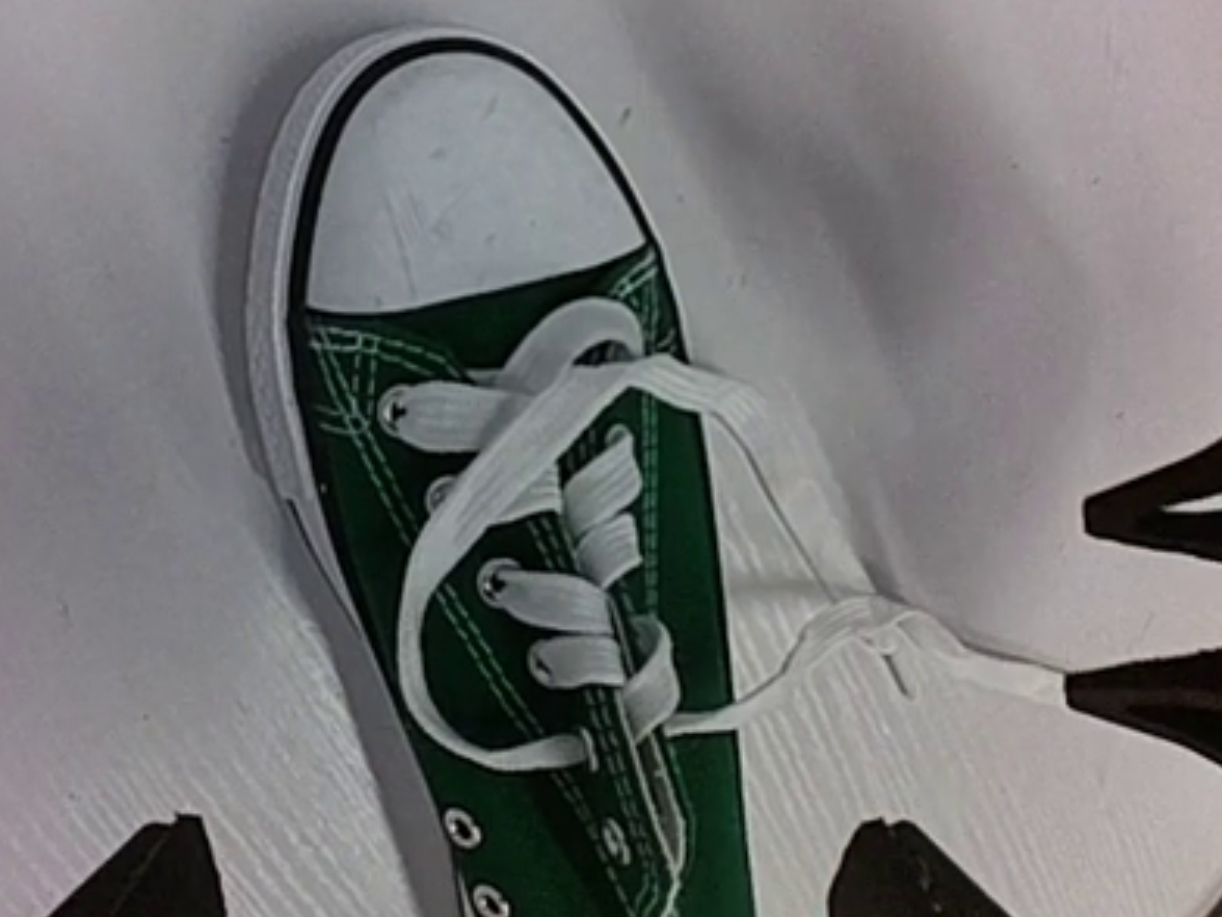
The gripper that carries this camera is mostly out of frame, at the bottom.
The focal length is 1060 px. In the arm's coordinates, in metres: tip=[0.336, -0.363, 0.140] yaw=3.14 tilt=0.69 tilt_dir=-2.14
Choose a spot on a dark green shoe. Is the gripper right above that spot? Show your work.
Dark green shoe: pixel (466, 341)
Going straight down, the gripper lands at: (292, 651)
Gap right in the picture: about 0.024 m
Gap up in the picture: about 0.063 m
Picture right, in the arm's axes = (cos(yaw), sin(yaw)) = (cos(3.14), sin(3.14)) = (-1.000, 0.002)
Picture up, in the arm's axes = (-sin(yaw), cos(yaw)) = (-0.002, -1.000)
Move = gap right * picture right + gap up * picture up = 0.024 * (-1.000, 0.002) + 0.063 * (-0.002, -1.000) = (-0.024, -0.063) m
Target = tip + move = (0.336, -0.363) + (-0.024, -0.063) = (0.312, -0.426) m
Distance to move = sqrt((-0.024)^2 + (-0.063)^2) = 0.067 m
Lined up (within 0.02 m)? 0.067 >= 0.02, so no
